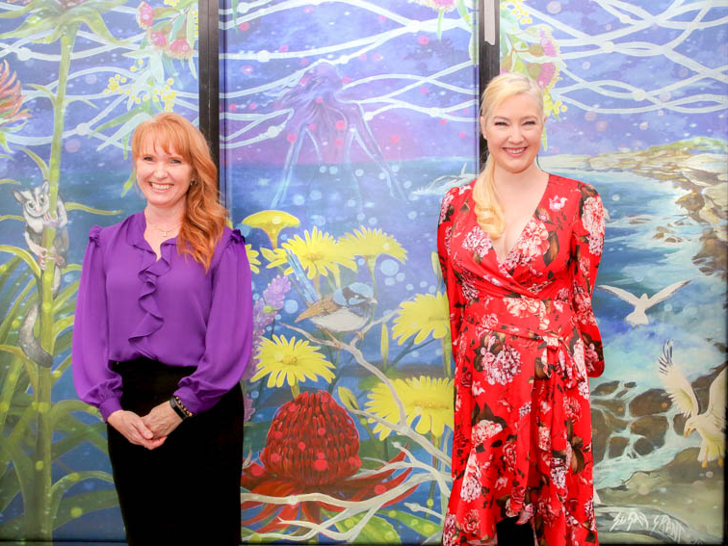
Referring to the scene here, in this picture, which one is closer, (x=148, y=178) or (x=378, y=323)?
(x=148, y=178)

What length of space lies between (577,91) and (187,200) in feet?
5.01

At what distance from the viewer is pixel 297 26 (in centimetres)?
232

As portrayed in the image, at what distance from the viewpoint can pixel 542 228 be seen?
177 cm

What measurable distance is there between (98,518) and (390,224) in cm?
168

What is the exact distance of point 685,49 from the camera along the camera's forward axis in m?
2.29

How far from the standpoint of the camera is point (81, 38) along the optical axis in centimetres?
234

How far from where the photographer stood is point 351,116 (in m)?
2.32

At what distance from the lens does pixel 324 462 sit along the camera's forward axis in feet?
7.69

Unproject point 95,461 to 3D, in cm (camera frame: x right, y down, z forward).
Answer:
(-109, 77, 240)

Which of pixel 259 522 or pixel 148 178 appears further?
pixel 259 522

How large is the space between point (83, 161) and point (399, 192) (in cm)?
127

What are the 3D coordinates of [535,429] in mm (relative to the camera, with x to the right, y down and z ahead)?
(509, 462, 1758)

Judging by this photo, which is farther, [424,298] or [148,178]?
[424,298]

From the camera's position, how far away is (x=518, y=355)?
1.73 metres

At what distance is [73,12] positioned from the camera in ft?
7.68

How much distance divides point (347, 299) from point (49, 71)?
4.91 feet

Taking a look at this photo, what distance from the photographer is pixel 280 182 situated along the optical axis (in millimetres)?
2341

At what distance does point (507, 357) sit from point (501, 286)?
0.21m

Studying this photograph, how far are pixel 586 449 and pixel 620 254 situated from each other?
887 mm

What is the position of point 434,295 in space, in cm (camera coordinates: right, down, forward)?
(28, 9, 234)
